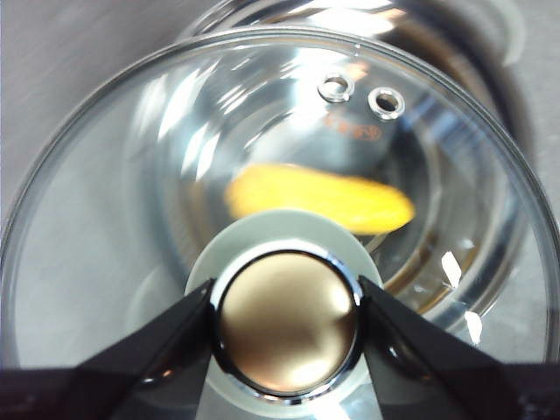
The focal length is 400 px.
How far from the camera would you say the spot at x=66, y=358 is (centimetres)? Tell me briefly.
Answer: Estimated at 35.2cm.
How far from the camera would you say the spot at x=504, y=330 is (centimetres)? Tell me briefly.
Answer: Estimated at 36.9cm.
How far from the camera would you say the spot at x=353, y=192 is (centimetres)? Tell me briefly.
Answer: Estimated at 29.7cm.
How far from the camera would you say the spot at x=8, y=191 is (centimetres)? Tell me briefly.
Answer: Estimated at 36.4cm.
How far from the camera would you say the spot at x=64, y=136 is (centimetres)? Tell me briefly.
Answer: Estimated at 17.8cm.
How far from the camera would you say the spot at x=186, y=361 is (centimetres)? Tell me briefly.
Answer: Estimated at 9.5cm.
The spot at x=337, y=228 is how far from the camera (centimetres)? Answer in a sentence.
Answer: I'd estimate 13.1cm.
